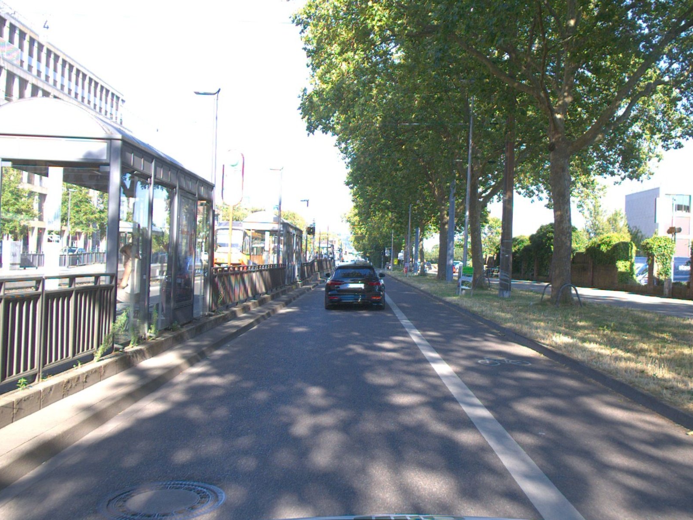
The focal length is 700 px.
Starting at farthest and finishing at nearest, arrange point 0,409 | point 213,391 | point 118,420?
point 213,391 > point 118,420 > point 0,409

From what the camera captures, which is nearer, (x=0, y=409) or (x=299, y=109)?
(x=0, y=409)

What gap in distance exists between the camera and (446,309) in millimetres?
21499

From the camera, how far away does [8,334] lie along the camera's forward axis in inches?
237

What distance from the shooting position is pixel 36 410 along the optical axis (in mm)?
6270

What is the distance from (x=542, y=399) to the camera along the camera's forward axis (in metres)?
7.69

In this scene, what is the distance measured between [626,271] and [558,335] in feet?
96.2

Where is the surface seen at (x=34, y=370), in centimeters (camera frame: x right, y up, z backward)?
(-286, -97, -653)

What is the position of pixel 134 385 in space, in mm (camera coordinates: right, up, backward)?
(-2328, -1306, -7771)

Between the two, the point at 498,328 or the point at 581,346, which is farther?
the point at 498,328

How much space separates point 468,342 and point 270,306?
8.56 meters

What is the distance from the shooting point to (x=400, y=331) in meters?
14.9

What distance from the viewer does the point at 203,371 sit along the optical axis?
31.2 feet

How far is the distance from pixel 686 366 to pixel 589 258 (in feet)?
124

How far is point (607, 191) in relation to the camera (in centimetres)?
4884

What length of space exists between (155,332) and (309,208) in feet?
110

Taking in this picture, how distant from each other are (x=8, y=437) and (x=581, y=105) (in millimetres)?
27040

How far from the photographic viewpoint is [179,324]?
453 inches

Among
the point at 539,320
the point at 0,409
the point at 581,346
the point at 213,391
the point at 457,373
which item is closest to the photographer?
the point at 0,409

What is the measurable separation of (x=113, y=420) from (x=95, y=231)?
78.5 meters

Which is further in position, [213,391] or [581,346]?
[581,346]

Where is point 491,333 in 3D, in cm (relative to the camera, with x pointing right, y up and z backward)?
(305, -147, -1458)

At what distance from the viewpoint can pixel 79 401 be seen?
686 cm
